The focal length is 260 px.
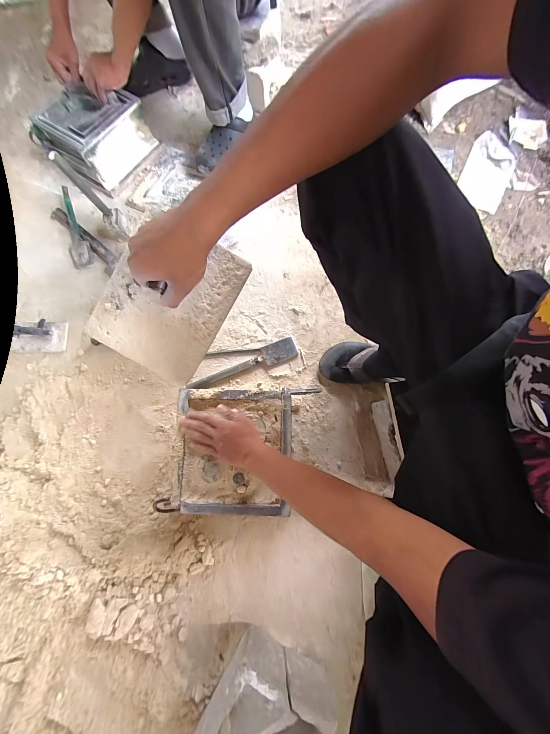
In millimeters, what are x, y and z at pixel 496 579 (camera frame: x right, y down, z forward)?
(154, 147, 183)

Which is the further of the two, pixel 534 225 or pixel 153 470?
pixel 534 225

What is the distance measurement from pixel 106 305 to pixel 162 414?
1.224ft

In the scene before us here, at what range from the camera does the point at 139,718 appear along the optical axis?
53.6 centimetres

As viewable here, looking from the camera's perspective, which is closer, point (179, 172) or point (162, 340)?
point (162, 340)

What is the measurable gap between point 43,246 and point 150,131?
46.2cm

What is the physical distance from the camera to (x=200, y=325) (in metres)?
0.38

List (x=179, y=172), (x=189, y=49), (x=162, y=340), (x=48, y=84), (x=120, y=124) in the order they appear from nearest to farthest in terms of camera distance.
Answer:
1. (x=162, y=340)
2. (x=189, y=49)
3. (x=120, y=124)
4. (x=179, y=172)
5. (x=48, y=84)

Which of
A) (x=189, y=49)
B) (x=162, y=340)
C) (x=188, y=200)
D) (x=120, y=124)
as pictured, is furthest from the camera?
(x=120, y=124)

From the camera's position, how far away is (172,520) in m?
0.61

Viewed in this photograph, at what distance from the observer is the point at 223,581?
59.8 cm

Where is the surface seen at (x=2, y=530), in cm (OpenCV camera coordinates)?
(-60.2, 36.1, 58.3)

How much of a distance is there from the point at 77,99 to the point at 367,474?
123.9 cm

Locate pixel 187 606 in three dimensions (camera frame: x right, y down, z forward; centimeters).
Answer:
(-19.6, 53.7, 59.2)

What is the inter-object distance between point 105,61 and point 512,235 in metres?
1.12

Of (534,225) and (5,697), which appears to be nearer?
(5,697)

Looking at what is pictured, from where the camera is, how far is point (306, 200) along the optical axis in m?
0.30

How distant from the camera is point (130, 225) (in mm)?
755

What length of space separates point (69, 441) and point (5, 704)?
521 millimetres

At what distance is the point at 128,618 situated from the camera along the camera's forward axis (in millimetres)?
564

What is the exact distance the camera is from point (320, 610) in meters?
0.57

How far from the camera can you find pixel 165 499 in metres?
0.57

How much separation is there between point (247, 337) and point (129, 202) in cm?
54.2
